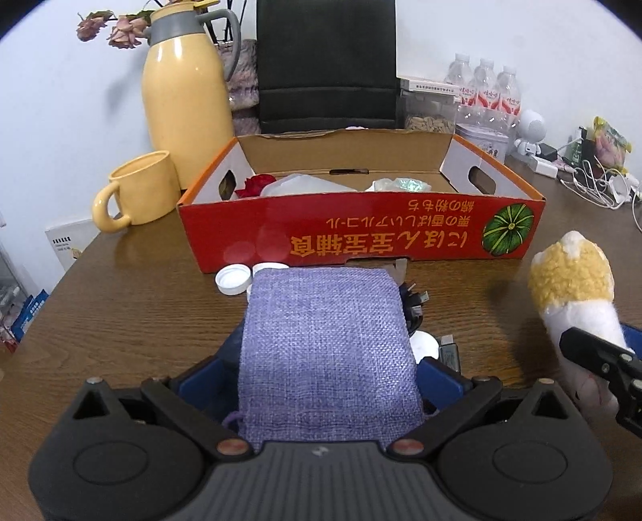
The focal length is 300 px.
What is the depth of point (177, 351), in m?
0.20
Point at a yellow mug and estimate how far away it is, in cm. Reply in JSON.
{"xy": [139, 192], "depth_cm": 31.5}
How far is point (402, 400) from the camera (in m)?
0.13
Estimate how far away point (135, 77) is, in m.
0.48
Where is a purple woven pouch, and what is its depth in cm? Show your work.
Pixel: (325, 341)
Opposite edges: (240, 358), (413, 356)
Size in pixels = √((413 - 240)² + (358 - 356)²) = 173 px
Real size ≈ 9.1 cm
Depth = focal length · real size / size in pixels = 300 · 9.1 / 173 = 15.8 cm
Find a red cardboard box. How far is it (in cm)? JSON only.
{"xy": [361, 237], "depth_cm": 23.5}
